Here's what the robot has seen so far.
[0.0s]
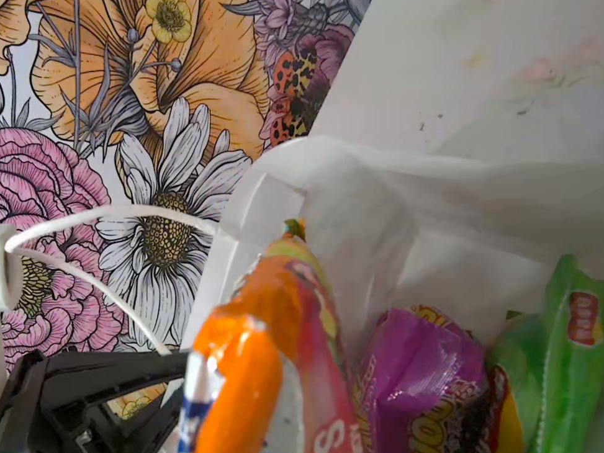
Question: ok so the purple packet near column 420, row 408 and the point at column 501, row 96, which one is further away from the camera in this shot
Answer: Of the purple packet near column 420, row 408 and the point at column 501, row 96, the camera is farther from the point at column 501, row 96.

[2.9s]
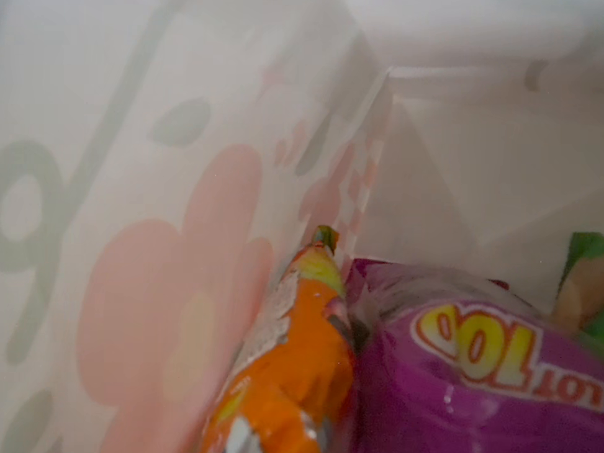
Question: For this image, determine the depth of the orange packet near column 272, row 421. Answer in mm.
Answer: The orange packet near column 272, row 421 is at a depth of 75 mm.

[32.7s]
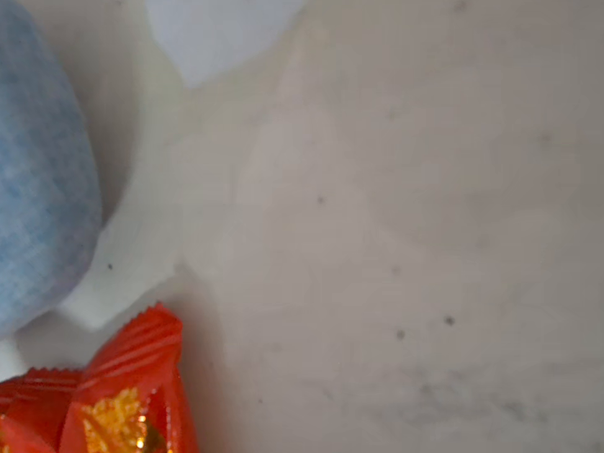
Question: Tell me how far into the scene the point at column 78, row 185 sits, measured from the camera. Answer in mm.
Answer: In camera coordinates, the point at column 78, row 185 has a depth of 66 mm.

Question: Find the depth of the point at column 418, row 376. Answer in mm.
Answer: Measured from the camera, the point at column 418, row 376 is 70 mm away.

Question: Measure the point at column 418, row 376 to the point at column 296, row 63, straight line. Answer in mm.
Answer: The segment joining the point at column 418, row 376 and the point at column 296, row 63 has a length of 49 mm.

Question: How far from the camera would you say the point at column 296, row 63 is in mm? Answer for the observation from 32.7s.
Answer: The point at column 296, row 63 has a depth from the camera of 70 mm.

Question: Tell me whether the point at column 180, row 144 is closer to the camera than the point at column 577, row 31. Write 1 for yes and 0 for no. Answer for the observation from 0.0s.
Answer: 0

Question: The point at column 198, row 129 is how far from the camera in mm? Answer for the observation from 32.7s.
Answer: In camera coordinates, the point at column 198, row 129 has a depth of 76 mm.

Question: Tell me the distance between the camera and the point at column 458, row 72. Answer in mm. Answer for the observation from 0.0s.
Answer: The image puts the point at column 458, row 72 at a depth of 564 mm.

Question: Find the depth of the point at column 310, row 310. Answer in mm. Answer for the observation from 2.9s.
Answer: Measured from the camera, the point at column 310, row 310 is 104 mm away.

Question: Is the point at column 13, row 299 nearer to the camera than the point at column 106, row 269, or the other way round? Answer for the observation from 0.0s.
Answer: Of the point at column 13, row 299 and the point at column 106, row 269, the one nearer the lens is the point at column 13, row 299.

